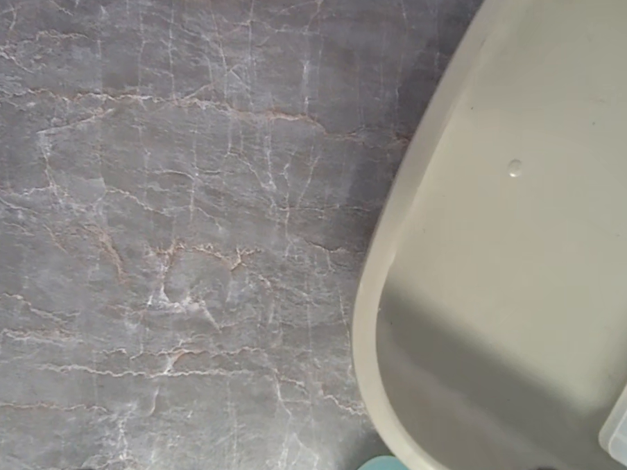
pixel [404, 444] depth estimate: 0.171 m
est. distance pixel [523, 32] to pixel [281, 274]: 0.160 m
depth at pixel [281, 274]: 0.228 m
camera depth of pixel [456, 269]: 0.230 m
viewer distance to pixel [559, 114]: 0.229 m
